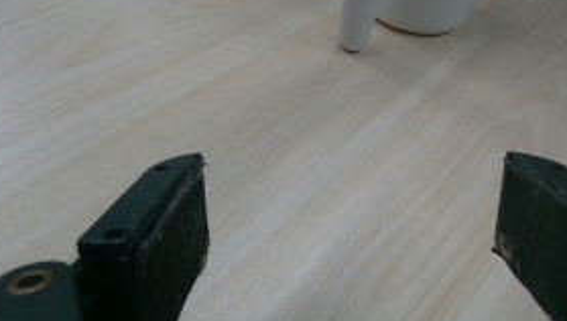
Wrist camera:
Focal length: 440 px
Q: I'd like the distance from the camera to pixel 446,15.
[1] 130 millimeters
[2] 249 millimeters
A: 2
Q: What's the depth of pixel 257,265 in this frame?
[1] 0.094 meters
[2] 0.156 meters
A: 2
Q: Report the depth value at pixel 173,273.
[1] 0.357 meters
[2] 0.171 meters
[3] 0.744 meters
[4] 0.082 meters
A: 4
